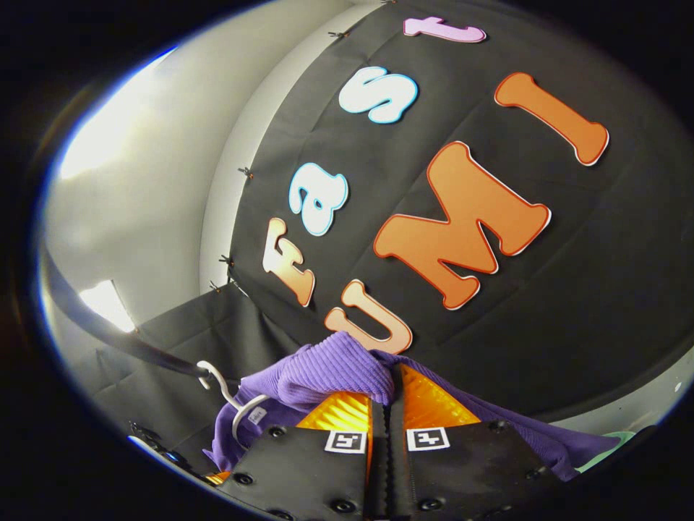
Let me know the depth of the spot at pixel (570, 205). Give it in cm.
32.7
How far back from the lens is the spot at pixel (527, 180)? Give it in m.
0.374
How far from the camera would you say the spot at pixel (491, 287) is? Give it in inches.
19.3
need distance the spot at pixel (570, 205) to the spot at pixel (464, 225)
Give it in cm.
27.9
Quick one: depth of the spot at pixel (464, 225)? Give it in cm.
48.4
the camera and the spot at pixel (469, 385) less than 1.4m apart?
yes
